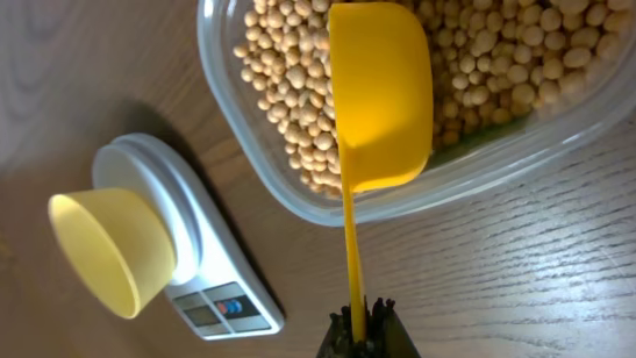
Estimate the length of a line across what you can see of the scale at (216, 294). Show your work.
Real size ≈ 21.5 cm
Opposite edges: (117, 139), (248, 336)
Size in the image = sqrt((248 - 117)^2 + (336 - 139)^2) = 237 px
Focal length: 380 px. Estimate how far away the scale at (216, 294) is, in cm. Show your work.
Depth = focal length * real size / size in the image = 380 * 21.5 / 237 = 34.5 cm
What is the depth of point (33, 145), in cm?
52.0
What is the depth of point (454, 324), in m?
0.24
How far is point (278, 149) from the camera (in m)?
0.17
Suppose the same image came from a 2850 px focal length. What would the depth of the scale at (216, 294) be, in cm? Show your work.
Depth = focal length * real size / size in the image = 2850 * 21.5 / 237 = 258.5 cm
